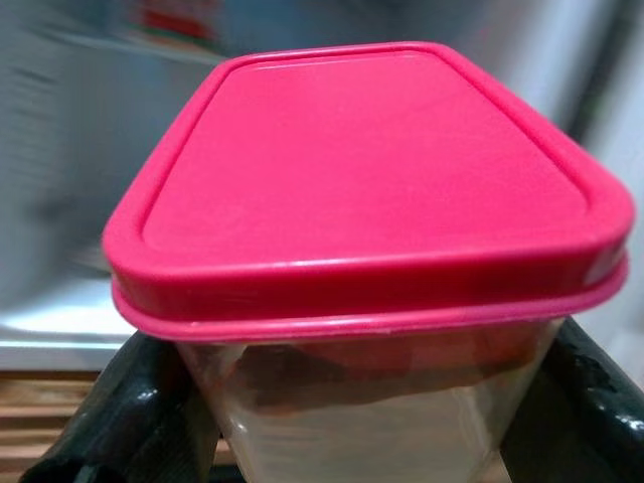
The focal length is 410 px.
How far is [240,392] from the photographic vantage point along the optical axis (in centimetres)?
6.2

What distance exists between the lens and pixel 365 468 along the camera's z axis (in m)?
0.075

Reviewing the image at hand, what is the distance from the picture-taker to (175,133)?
0.074m

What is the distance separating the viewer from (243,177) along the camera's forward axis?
0.205 feet

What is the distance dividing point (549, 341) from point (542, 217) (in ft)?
0.066

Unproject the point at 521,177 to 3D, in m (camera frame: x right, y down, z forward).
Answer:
(0.029, -0.008, 0.058)

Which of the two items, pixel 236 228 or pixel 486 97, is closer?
pixel 236 228

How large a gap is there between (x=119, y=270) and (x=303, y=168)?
0.030 m

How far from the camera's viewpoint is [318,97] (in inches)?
3.31

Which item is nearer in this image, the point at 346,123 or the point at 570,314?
the point at 570,314

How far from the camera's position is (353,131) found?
2.82 inches

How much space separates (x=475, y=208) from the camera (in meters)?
0.055

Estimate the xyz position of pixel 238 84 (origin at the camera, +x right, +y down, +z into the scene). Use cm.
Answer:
(-1.9, -3.5, 9.3)

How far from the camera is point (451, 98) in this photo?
7.7 cm

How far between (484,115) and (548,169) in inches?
0.67

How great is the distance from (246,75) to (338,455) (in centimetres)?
8.4

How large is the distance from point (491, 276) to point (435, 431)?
33 mm

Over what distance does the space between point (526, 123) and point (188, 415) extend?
73mm

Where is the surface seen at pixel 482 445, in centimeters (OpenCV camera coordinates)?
(2.8, 3.7, 7.1)

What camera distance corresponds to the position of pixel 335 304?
0.052 m
